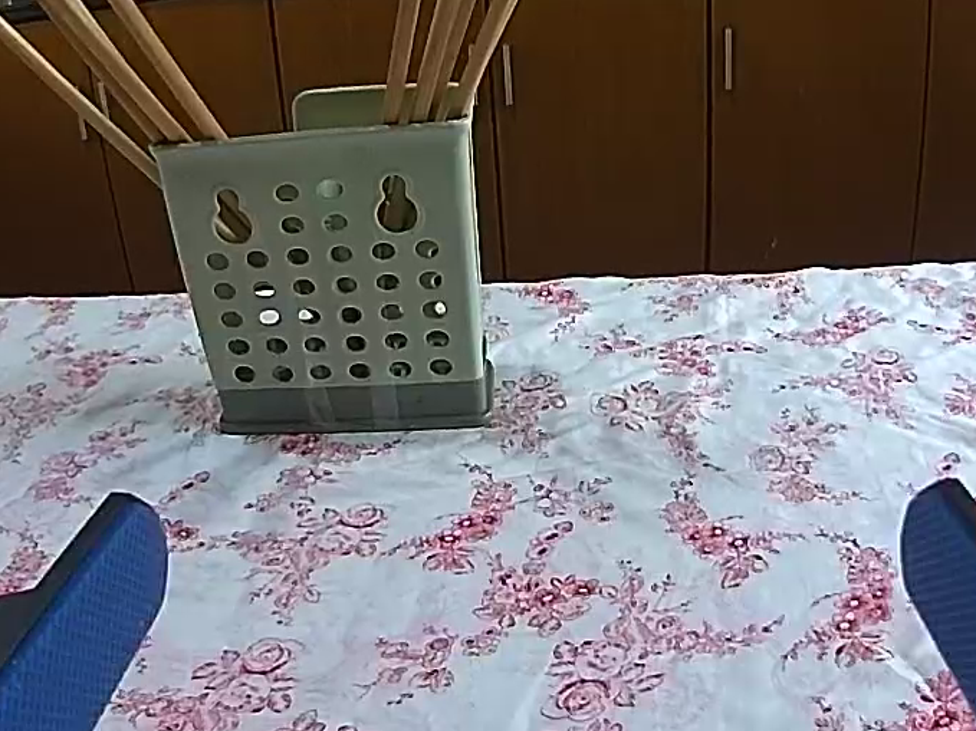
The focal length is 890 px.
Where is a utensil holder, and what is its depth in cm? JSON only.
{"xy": [325, 237], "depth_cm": 34.6}
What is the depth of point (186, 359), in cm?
44.4
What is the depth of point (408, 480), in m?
0.349
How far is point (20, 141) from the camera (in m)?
1.506
